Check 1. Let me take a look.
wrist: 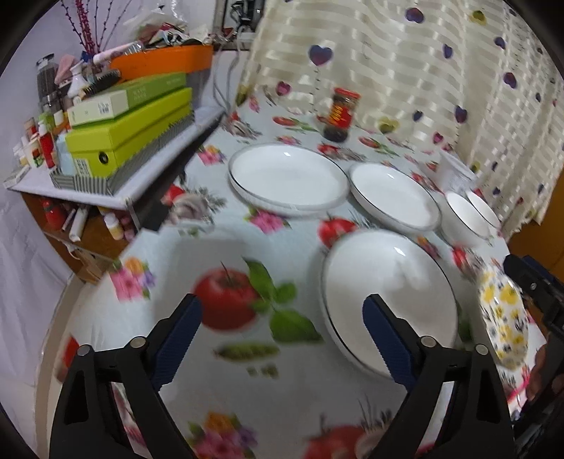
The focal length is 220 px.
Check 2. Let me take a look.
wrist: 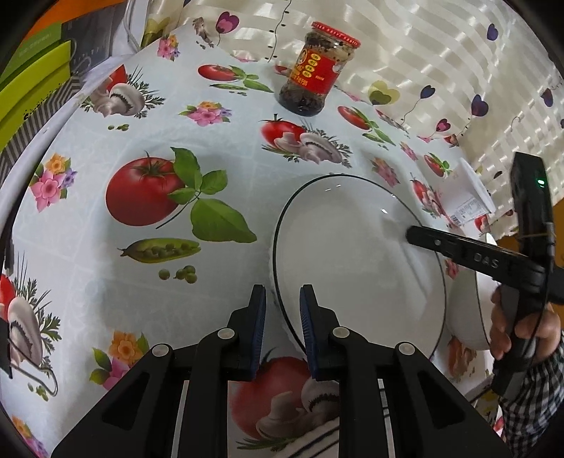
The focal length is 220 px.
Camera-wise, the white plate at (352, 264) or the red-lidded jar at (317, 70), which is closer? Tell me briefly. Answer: It's the white plate.
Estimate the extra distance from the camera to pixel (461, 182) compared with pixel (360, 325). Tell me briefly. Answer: Roughly 110mm.
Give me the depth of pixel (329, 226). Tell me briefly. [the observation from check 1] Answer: 281mm or so.
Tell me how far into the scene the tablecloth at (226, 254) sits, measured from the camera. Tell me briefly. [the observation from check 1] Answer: Looks like 230mm.
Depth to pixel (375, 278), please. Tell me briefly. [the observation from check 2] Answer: The camera is 167mm from pixel (375, 278).
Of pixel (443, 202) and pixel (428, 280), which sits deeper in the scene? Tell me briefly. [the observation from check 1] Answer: pixel (443, 202)
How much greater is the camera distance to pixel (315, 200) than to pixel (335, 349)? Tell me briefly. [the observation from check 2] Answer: Roughly 101mm.
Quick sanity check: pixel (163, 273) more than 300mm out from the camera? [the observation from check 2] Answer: no
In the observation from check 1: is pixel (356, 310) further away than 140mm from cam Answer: yes
